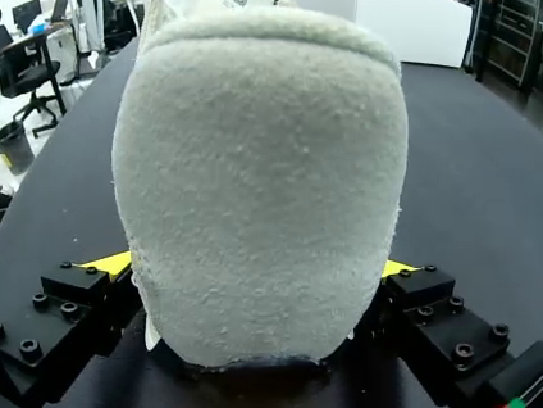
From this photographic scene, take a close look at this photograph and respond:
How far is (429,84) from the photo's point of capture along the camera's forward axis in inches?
13.31

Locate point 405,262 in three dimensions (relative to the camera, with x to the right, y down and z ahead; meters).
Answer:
(0.076, 0.036, 0.140)

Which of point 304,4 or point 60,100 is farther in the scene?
point 60,100

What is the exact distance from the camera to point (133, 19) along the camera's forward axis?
2950mm

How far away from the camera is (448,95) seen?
317mm

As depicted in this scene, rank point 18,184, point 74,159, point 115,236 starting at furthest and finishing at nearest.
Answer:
point 18,184
point 74,159
point 115,236

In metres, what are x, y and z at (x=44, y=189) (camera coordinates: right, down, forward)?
(-0.180, -0.003, 0.161)

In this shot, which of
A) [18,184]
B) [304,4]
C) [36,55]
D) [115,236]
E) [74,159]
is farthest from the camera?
[36,55]

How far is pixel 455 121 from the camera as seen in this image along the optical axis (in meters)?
0.26

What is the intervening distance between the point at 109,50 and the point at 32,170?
2.26 metres

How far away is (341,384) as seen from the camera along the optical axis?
3.65 inches

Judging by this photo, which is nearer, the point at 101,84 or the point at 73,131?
the point at 73,131

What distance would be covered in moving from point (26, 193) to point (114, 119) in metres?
0.12

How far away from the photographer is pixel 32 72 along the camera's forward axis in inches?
50.62

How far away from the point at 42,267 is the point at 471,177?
32.9 cm

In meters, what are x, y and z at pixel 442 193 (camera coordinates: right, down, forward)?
(0.131, -0.003, 0.179)

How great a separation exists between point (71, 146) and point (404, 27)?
505 mm

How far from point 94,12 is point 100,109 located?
199.5 centimetres

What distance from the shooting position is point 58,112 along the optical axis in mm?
1534

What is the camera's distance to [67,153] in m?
0.19

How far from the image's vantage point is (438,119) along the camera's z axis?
0.26m

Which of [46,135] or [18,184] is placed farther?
[46,135]

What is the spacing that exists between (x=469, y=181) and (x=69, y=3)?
93.68 inches
